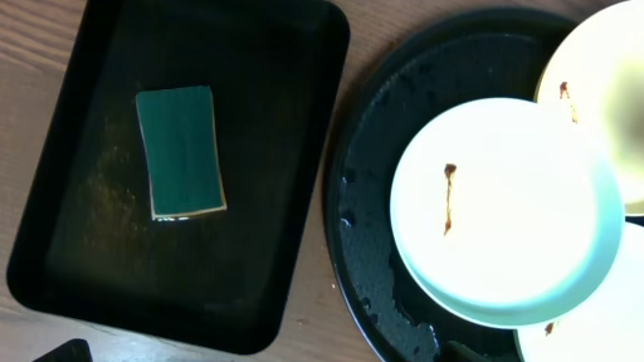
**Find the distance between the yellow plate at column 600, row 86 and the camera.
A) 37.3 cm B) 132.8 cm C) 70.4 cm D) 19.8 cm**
A)

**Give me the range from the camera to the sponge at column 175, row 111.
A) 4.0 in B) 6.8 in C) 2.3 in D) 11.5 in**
D)

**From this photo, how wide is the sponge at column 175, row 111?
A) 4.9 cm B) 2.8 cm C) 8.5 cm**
A)

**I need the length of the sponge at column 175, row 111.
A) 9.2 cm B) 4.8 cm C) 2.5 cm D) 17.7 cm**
A)

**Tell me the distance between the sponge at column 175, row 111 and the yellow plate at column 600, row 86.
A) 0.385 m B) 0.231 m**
A)

